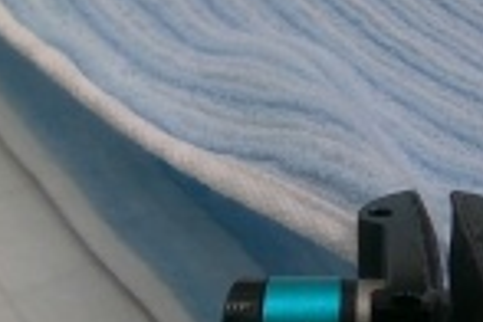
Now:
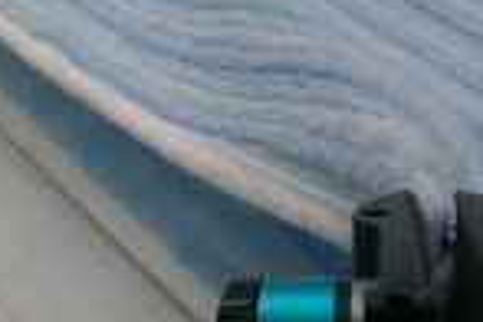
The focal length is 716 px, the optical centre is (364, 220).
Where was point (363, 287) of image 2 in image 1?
on the gripper
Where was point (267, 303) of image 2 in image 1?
on the gripper
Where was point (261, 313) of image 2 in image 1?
on the gripper
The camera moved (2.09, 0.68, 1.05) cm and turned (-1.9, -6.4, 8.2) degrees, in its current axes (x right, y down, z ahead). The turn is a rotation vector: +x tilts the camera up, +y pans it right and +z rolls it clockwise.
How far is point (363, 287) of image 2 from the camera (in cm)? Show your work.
In image 1: it moves with the camera, so can't triangulate
Estimated depth: about 8.5 cm
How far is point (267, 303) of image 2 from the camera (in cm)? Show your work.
In image 1: it moves with the camera, so can't triangulate
Estimated depth: about 8.4 cm
